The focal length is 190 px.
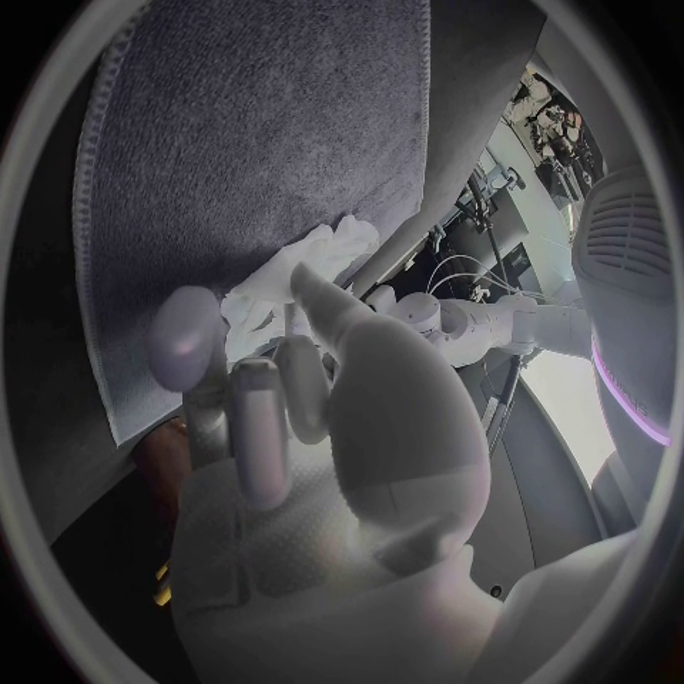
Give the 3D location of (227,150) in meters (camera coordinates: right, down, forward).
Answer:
(-0.036, -0.050, 0.045)

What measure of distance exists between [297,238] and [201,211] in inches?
2.88

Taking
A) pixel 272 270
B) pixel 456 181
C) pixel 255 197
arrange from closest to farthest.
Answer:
pixel 255 197, pixel 272 270, pixel 456 181

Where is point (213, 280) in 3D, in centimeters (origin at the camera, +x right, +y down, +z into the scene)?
(-6.6, -2.7, 8.9)

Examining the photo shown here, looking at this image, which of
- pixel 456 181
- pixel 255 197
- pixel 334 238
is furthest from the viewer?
pixel 456 181

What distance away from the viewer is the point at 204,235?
65 mm

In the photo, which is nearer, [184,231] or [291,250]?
[184,231]

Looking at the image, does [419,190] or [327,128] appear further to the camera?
[419,190]

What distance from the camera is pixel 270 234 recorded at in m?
0.098

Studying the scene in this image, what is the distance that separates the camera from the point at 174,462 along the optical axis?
6.19 inches

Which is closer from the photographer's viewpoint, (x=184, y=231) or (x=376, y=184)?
(x=184, y=231)

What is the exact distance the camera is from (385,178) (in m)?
0.129

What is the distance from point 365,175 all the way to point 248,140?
8.8 cm

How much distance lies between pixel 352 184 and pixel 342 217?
0.098ft

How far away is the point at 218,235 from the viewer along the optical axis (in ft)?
0.233

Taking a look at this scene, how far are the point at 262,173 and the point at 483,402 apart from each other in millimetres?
2392

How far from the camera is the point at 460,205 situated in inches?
23.65

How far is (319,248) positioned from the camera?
13.9 centimetres

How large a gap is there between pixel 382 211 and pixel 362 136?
113 mm

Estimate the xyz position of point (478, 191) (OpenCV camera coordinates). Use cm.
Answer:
(52.3, -44.3, 51.0)

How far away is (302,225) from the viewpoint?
11.4 centimetres

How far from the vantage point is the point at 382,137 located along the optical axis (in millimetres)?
86

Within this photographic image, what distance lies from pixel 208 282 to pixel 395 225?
9.80 inches
